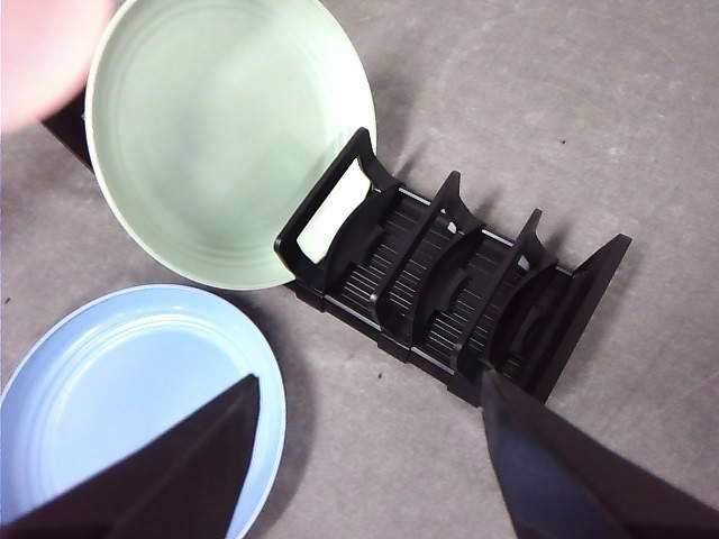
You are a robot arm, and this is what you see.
[request] So is the point at 91,486 further from the camera than 3 cm, would you say? Write 1 for yes and 0 for no.
[reply] 1
[request] The point at 602,267 is how far from the camera? Reply in plain English.
[reply] That's 29.0 cm.
[request] Please report the distance between the lens and the point at 702,398. Reply in plain English.
[reply] Around 32.9 cm.
[request] Tell me the distance from the viewpoint to the point at 338,72. Reply in plain English.
[reply] 36.6 cm from the camera.
[request] Estimate the camera's range to the point at 176,371. Reply in plain English.
[reply] Around 36.2 cm.
[request] I'd like the distance from the camera to the point at 151,270. Reply in plain English.
[reply] 40.2 cm from the camera.
[request] does the point at 411,139 exceed 100 cm in distance from the camera
Write 1 for yes and 0 for no.
[reply] 0
[request] In three-dimensional space, how far apart are the point at 151,270 and the point at 411,139? Reply in plain English.
[reply] The distance is about 23.7 cm.
